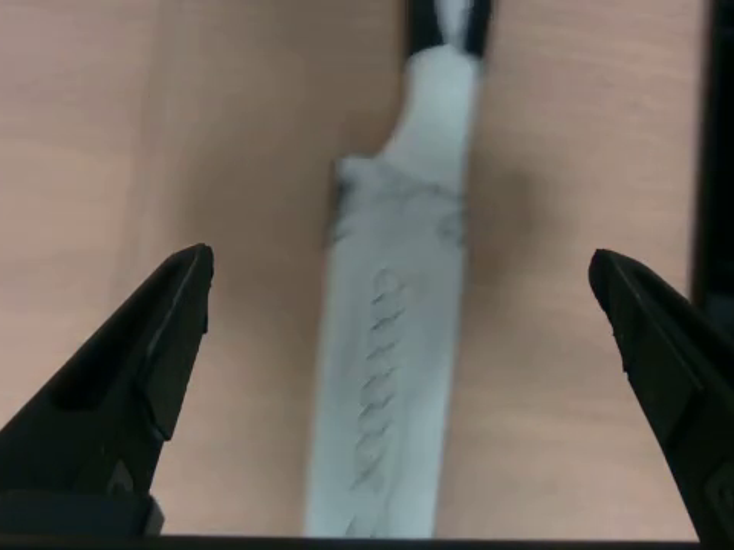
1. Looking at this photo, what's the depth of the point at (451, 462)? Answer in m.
Estimated at 0.173 m.
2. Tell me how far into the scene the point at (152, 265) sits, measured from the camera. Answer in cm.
It's about 17.2 cm away.
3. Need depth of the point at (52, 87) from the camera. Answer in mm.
The depth is 177 mm.
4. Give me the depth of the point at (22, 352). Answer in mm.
Depth: 166 mm.
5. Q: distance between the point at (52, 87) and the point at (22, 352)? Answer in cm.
Roughly 9.3 cm.
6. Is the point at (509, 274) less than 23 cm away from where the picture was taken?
yes
